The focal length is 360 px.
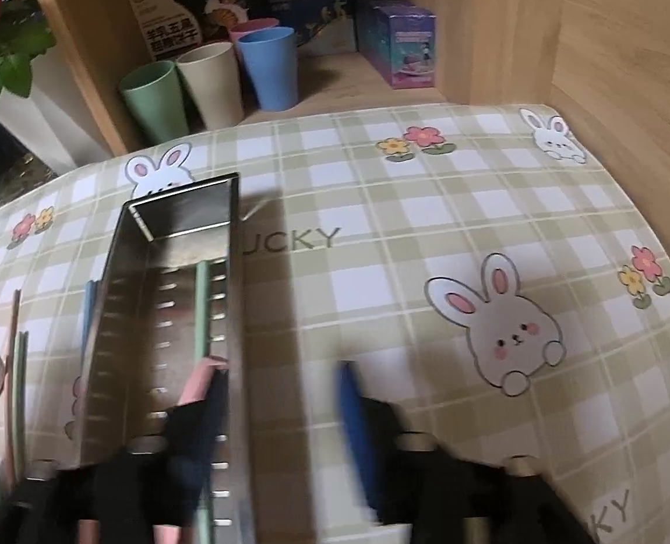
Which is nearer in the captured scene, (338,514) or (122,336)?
(338,514)

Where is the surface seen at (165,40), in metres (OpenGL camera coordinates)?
(-0.235, 0.353, -0.412)

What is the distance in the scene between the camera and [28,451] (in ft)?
0.510

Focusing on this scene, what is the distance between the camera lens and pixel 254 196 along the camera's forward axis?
289 mm

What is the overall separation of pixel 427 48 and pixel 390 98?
9.3cm

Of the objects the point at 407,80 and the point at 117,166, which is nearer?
the point at 117,166

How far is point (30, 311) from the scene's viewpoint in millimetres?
229

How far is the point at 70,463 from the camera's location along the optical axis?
0.155 metres

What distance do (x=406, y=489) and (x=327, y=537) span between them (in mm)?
101

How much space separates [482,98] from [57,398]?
513 millimetres

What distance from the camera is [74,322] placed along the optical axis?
0.221m

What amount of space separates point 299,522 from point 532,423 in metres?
0.135

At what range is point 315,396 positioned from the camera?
186mm

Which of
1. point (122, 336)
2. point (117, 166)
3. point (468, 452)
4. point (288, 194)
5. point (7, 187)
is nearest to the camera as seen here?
point (468, 452)

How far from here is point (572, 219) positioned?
0.262 metres

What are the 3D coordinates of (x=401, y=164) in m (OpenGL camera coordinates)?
(0.060, 0.095, -0.308)

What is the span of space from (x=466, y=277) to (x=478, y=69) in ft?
0.897

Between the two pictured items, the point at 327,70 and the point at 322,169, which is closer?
the point at 322,169

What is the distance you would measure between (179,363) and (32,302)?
178 mm

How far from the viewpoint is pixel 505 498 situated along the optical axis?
0.065m

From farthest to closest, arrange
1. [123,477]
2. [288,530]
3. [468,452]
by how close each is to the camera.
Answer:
[468,452] → [288,530] → [123,477]

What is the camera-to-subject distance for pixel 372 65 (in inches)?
20.12

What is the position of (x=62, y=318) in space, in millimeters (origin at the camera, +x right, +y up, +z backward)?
(-214, -35, -223)
